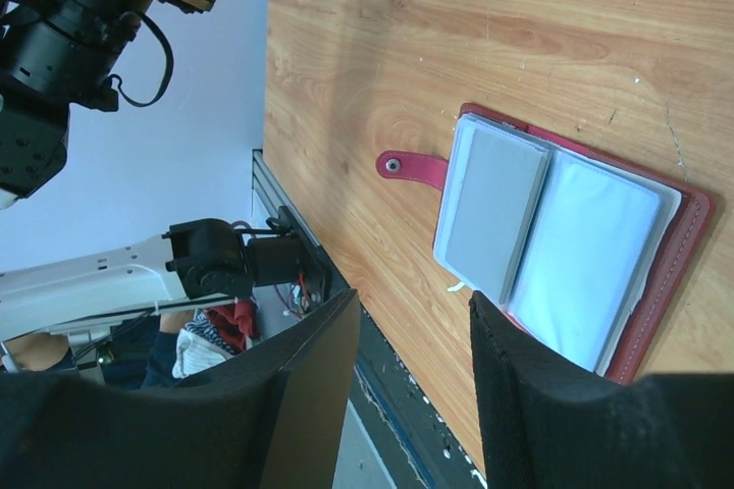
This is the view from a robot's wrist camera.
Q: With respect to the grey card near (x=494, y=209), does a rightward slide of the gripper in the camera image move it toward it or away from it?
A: Toward it
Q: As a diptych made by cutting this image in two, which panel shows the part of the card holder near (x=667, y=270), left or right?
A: Right
